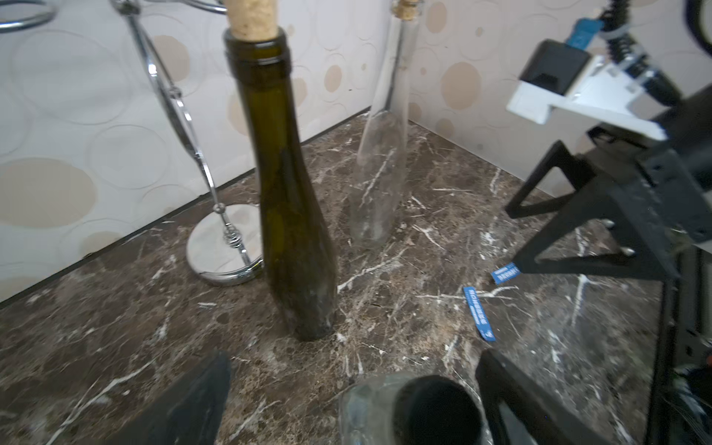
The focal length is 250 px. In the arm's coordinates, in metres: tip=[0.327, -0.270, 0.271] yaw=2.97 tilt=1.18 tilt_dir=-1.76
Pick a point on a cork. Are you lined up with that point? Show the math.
Cork: pixel (250, 14)
Spot straight below the gripper: (341, 422)
Error right in the image ~ -0.044 m
Error up in the image ~ 0.096 m
Image right, in the arm's axes = (cos(yaw), sin(yaw)) = (cos(2.97), sin(2.97)) = (-0.985, 0.171)
Image up, in the arm's axes = (-sin(yaw), cos(yaw)) = (-0.171, -0.985)
Move = error right * image right + error up * image up = -0.044 * (-0.985, 0.171) + 0.096 * (-0.171, -0.985) = (0.027, -0.102) m
Goal = tip + move = (0.327, -0.270) + (0.027, -0.102) = (0.354, -0.372) m
Distance to move = sqrt(0.027**2 + (-0.102)**2) = 0.106 m
Lined up (within 0.02 m)? 0.106 >= 0.02, so no
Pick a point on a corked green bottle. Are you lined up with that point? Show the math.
Corked green bottle: pixel (297, 252)
Spot straight below the gripper: (341, 422)
Error right in the image ~ -0.042 m
Error up in the image ~ 0.089 m
Image right, in the arm's axes = (cos(yaw), sin(yaw)) = (cos(2.97), sin(2.97)) = (-0.985, 0.171)
Image up, in the arm's axes = (-sin(yaw), cos(yaw)) = (-0.171, -0.985)
Move = error right * image right + error up * image up = -0.042 * (-0.985, 0.171) + 0.089 * (-0.171, -0.985) = (0.026, -0.095) m
Goal = tip + move = (0.327, -0.270) + (0.026, -0.095) = (0.353, -0.365) m
Distance to move = sqrt(0.026**2 + (-0.095)**2) = 0.098 m
Lined up (within 0.02 m)? 0.098 >= 0.02, so no
